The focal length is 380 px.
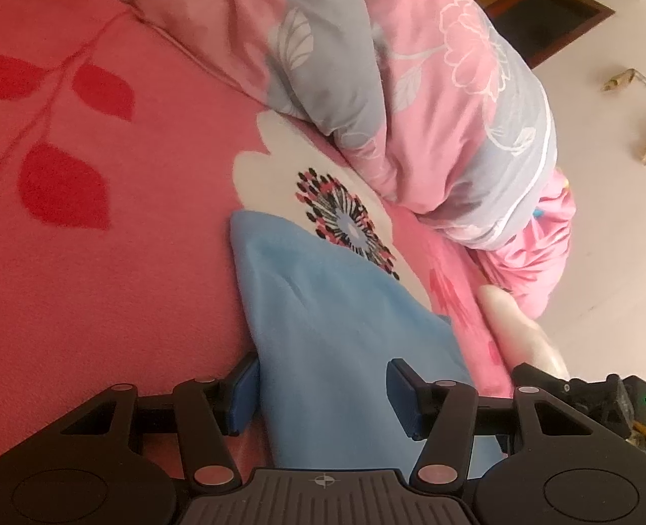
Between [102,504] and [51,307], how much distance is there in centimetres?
7.1

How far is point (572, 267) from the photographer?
4.040 feet

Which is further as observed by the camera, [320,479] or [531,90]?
[531,90]

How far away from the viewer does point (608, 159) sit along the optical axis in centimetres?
120.4

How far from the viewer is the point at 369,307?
0.726 ft

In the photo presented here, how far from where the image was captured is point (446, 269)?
0.517 meters

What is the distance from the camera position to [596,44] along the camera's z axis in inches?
52.19

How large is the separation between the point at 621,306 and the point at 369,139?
1290 mm

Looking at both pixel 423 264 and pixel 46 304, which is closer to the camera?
pixel 46 304

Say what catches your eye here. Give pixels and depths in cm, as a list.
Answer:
- red leaf-print blanket (72,248): 11.1 cm
- folded light-blue garment (325,309): 19.2 cm
- dark mat (547,21): 165.7 cm
- bunched pink-and-grey floral quilt (426,122): 35.4 cm

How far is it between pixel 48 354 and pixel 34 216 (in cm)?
5.3

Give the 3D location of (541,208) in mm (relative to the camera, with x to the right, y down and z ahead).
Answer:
(391, -99, 585)

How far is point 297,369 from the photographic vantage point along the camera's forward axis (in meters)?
0.149

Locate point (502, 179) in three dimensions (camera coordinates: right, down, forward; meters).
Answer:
(0.226, -0.105, 0.425)

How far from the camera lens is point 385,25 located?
0.964 ft

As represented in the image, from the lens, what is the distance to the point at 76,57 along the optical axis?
15.9 centimetres

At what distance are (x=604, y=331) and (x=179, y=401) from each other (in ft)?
4.830
